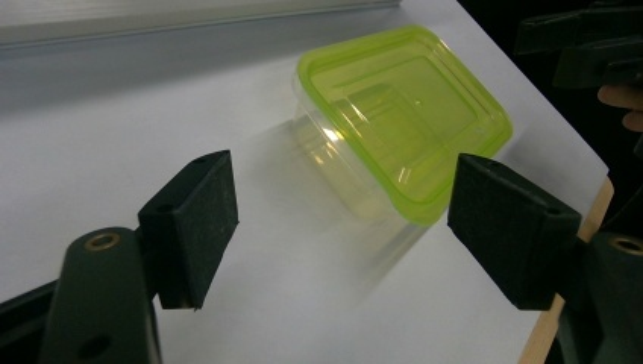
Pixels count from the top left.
Prompt: Is pixel <84, 61> located more distant from the camera compared to pixel <490, 137>?
Response: no

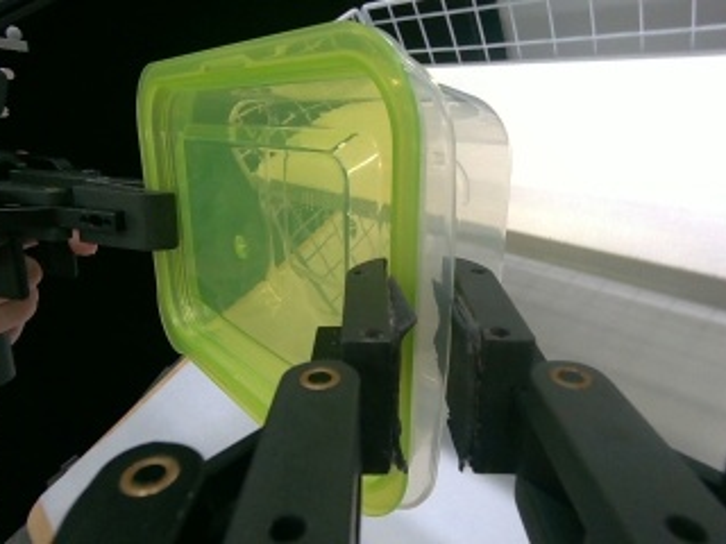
Prompt: Is pixel <645, 345> located more distant from the camera compared to pixel <475, 318>?
Response: yes

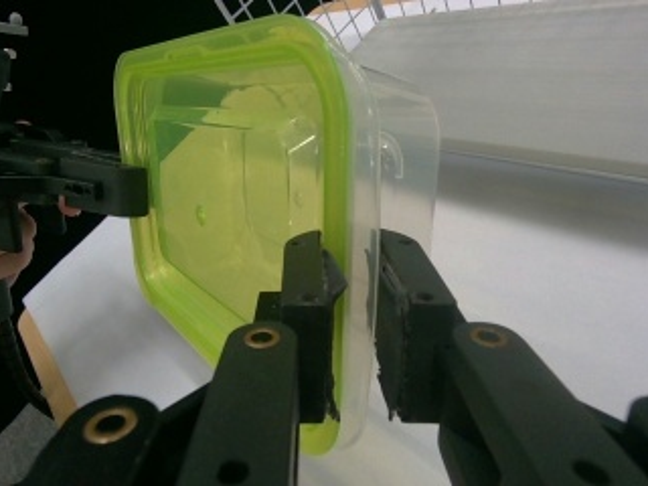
Prompt: Is pixel <608, 410> located more distant from the camera compared to pixel <557, 128>?
Response: no

